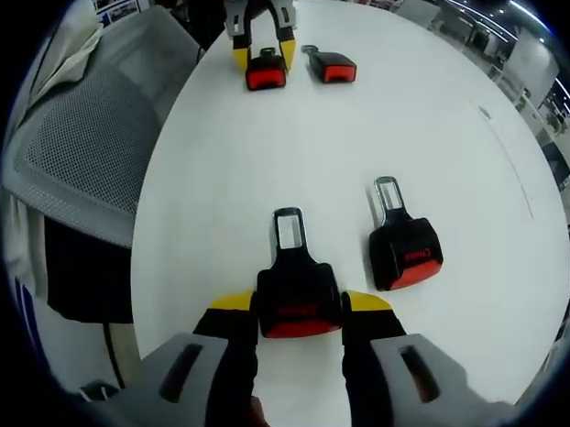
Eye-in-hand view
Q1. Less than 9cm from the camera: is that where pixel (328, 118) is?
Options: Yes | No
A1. No

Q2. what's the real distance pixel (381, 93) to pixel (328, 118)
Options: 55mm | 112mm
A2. 112mm

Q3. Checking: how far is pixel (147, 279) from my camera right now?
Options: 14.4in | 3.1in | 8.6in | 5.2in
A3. 5.2in

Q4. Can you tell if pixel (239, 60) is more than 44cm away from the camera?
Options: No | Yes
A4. No

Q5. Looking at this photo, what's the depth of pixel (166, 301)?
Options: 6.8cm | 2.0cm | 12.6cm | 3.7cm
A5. 12.6cm

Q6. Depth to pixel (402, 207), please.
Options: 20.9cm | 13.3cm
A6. 13.3cm

